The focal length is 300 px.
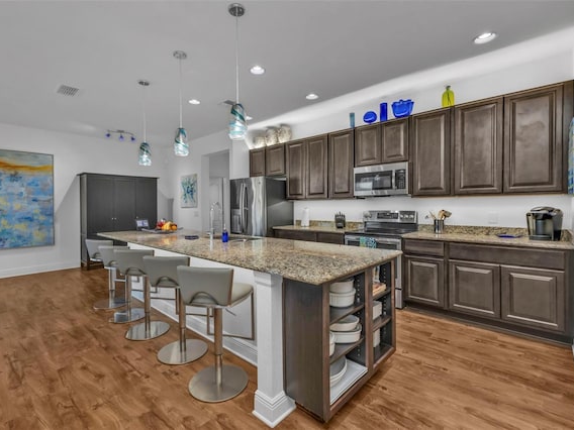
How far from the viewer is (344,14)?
2335mm

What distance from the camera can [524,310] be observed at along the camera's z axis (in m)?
2.76

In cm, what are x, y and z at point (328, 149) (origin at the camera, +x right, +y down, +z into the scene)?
(62, -99, 449)

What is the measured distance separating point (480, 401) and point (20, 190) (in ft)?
23.0

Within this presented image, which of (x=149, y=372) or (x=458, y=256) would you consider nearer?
(x=149, y=372)

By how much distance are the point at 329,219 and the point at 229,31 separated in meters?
3.11

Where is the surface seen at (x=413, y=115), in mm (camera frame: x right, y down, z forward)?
(1519, -1200, 3635)

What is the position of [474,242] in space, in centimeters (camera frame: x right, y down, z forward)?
(182, 27, 297)

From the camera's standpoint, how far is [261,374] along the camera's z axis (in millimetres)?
1713

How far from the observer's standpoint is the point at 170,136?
20.2ft

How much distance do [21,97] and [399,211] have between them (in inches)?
209

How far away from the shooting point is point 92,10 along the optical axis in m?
2.16

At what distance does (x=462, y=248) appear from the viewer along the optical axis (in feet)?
10.1

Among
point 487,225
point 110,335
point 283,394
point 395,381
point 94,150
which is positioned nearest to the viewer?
point 283,394

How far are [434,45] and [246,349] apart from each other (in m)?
3.18

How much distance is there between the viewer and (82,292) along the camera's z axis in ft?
13.6

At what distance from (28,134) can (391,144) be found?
630 cm

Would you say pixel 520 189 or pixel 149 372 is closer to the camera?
pixel 149 372

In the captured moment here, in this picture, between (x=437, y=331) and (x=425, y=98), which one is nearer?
(x=437, y=331)

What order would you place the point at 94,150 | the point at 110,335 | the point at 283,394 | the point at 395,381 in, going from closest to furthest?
the point at 283,394, the point at 395,381, the point at 110,335, the point at 94,150

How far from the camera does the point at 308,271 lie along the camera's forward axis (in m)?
1.54

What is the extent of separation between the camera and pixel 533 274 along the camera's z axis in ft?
8.85

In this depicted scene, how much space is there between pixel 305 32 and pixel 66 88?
10.1 ft
